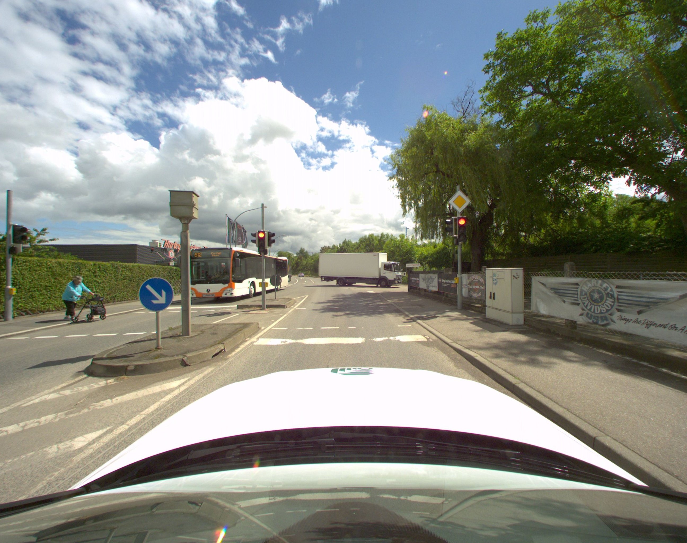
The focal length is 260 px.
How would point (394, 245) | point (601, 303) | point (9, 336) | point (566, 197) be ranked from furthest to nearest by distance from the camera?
point (394, 245) > point (566, 197) > point (9, 336) > point (601, 303)

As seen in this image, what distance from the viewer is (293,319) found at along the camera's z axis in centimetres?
828

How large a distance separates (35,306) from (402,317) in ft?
43.0

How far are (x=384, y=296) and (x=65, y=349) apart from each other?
40.1ft

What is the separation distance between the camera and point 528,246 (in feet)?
60.8

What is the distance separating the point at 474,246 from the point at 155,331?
19.9m

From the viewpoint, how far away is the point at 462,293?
30.8ft

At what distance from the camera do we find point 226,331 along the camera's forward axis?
5.91 m

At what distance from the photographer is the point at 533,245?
59.8ft

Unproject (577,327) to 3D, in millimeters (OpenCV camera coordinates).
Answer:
(4864, 1197, 5457)

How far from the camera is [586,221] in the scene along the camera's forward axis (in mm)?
16967

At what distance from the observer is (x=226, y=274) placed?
48.4 feet

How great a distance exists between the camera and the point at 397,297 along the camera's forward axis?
44.5 ft

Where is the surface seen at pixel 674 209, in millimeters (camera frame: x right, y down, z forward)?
(12622, -2304, 9941)

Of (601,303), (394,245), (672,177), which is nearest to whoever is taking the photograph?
(601,303)

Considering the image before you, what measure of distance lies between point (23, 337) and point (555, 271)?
21.8m

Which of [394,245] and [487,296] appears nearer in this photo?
[487,296]

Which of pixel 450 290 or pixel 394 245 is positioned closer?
pixel 450 290

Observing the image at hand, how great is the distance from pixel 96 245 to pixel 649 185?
3894 cm

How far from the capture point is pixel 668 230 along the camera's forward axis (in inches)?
423

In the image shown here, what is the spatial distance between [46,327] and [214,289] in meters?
6.12

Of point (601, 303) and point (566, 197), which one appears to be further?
point (566, 197)

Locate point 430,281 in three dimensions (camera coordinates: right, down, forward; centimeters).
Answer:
(417, 58, 1304)
